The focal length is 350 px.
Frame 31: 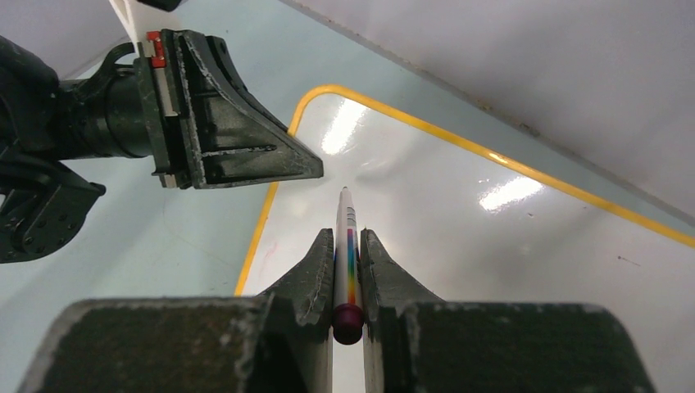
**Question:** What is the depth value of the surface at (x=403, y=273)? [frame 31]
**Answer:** Approximately 9.7 cm.

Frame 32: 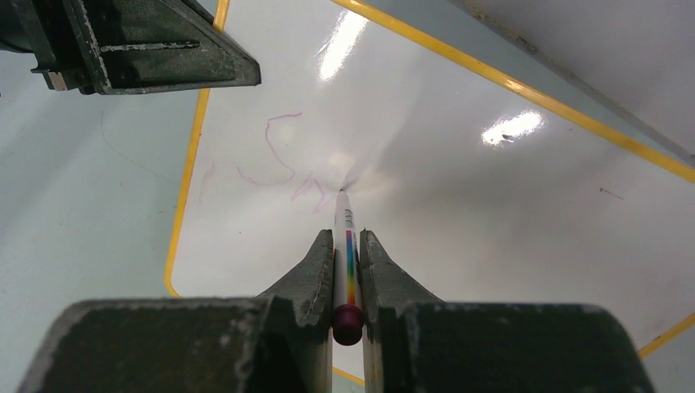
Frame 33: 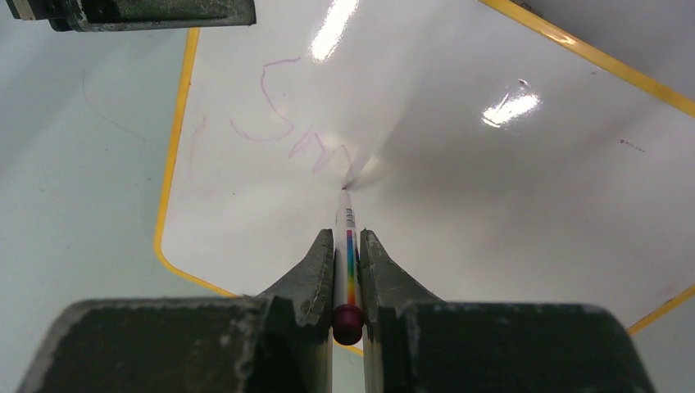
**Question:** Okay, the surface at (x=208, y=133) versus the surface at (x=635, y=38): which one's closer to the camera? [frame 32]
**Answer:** The surface at (x=208, y=133) is nearer the lens.

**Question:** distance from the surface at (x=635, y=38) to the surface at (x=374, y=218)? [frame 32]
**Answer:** Somewhere around 40.7 cm.

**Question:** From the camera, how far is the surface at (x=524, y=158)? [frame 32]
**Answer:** The camera is 20.0 cm from the surface at (x=524, y=158).

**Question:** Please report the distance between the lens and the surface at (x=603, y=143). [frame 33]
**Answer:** The camera is 19.0 cm from the surface at (x=603, y=143).

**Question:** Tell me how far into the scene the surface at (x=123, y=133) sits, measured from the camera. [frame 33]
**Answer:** Maybe 33.8 cm.

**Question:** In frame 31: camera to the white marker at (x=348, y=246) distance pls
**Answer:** Around 12.8 cm.

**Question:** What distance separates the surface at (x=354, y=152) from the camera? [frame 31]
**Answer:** Close to 25.2 cm.

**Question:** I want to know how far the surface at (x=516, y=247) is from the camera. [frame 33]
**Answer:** Its depth is about 23.9 cm.

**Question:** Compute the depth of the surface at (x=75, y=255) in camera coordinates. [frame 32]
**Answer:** The camera is 33.4 cm from the surface at (x=75, y=255).

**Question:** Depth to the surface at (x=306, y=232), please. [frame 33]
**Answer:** Approximately 26.5 cm.

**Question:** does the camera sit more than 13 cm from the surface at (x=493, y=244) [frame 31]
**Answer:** Yes

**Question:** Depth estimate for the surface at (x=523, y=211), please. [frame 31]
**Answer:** It's 23.6 cm away.

